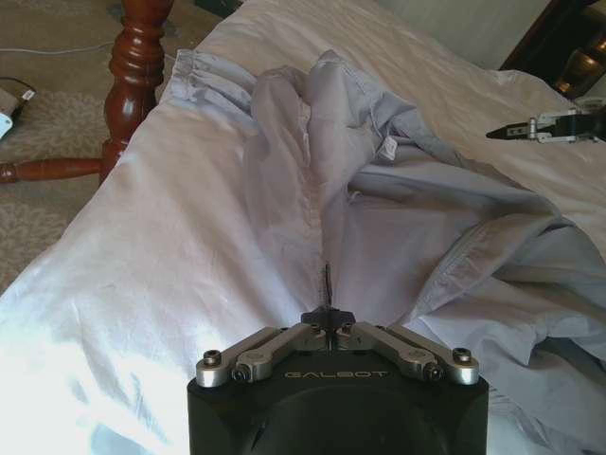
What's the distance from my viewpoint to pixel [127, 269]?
22.4 centimeters
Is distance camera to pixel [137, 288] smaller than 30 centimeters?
yes
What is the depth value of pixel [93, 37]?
170.3 centimeters
